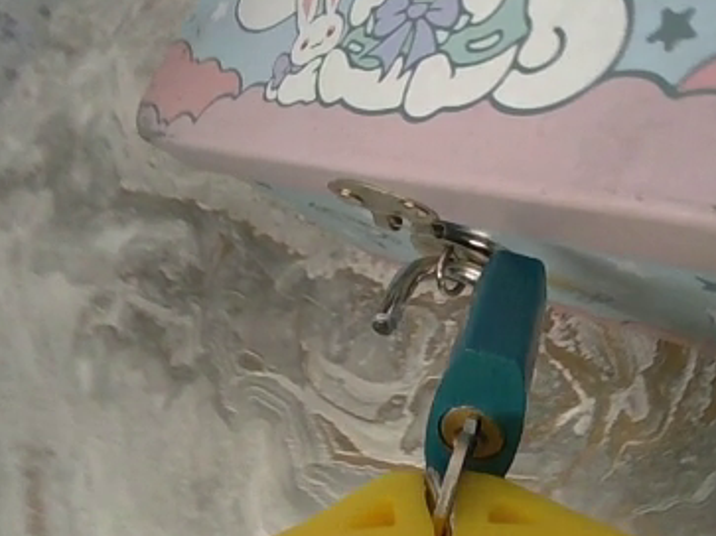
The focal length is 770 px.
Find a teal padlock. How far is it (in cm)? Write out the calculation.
Position in the image: (488, 373)
Edges: (449, 357), (530, 377)
Size in pixels = sqrt((530 - 449)^2 + (377 - 357)^2) = 83 px
Physical size: about 1.0 cm
Distance from the camera = focal length * physical size / size in pixels = 770 * 1.0 / 83 = 9.3 cm
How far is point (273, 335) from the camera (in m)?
0.235
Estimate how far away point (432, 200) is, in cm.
10.6
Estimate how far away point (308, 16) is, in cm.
14.2
